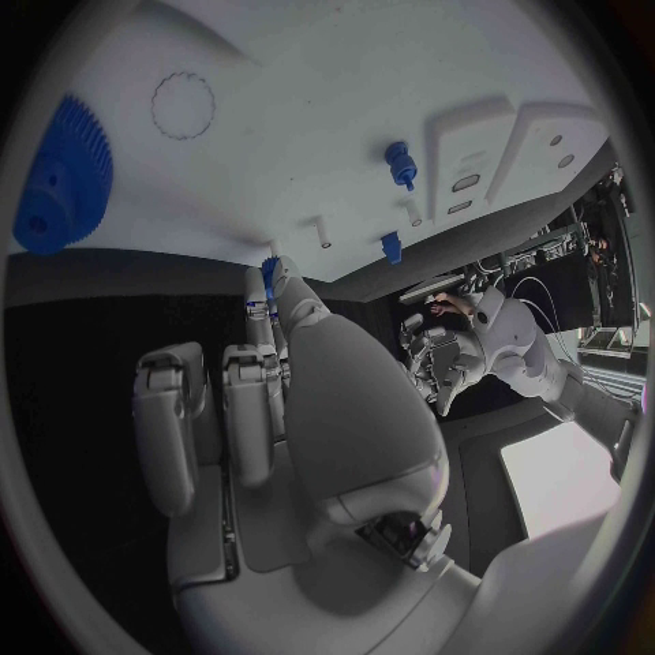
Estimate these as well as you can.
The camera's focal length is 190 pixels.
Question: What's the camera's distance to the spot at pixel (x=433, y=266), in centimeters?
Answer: 40.0

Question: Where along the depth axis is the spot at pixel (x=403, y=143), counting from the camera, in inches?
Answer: 3.0

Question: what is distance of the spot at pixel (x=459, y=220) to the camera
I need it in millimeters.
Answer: 168

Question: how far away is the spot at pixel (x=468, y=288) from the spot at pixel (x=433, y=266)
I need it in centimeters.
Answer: 126.2

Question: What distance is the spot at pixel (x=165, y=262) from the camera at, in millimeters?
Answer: 106

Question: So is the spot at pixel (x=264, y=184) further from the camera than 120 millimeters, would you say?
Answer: No.

